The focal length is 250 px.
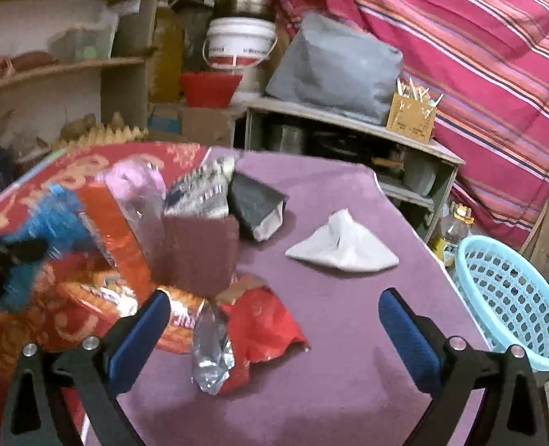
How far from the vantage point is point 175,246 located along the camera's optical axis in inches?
6.38

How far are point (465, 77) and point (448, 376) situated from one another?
4.160ft

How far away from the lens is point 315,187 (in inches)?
15.57

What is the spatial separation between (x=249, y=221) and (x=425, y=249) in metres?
0.229

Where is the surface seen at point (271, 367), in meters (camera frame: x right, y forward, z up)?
(-0.002, 0.149, -0.096)

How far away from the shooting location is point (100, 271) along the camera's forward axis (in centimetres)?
16.5

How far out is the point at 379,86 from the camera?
27.38 inches

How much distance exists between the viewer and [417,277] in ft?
0.787

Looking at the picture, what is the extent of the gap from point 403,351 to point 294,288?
0.139 m

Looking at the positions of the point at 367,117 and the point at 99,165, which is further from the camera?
the point at 367,117

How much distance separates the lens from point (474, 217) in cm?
106.9

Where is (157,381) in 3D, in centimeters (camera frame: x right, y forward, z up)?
(-7.4, 12.5, -10.2)

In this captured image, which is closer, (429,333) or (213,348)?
(429,333)

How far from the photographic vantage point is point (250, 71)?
885mm

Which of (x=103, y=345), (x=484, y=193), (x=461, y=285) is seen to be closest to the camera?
(x=103, y=345)

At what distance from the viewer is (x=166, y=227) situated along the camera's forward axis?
0.542 ft

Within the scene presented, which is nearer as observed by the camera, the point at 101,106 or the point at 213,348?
the point at 213,348

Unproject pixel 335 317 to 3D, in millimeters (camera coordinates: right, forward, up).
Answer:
(49, 191, -77)

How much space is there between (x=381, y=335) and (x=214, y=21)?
3.745 feet

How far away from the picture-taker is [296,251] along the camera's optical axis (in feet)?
0.815

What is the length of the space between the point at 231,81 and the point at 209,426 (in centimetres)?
88.1

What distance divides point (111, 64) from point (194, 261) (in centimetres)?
74.6

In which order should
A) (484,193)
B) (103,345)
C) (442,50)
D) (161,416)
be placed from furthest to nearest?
(484,193) → (442,50) → (161,416) → (103,345)
